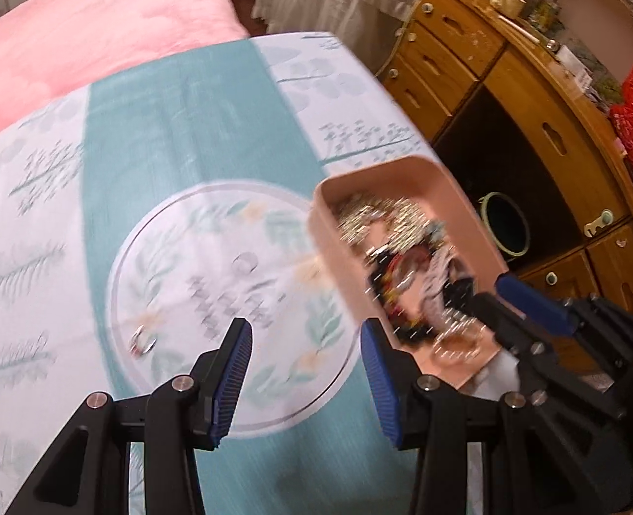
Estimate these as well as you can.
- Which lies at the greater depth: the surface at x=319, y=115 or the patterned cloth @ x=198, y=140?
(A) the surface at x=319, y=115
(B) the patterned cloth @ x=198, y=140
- A
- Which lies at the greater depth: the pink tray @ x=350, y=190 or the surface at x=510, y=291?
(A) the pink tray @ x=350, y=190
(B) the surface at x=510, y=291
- A
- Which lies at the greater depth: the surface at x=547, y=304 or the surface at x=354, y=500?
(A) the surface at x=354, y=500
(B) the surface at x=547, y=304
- A
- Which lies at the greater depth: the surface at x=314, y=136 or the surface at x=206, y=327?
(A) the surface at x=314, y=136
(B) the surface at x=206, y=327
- A
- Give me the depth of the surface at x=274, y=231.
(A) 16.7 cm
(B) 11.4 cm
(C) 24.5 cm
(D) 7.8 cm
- C
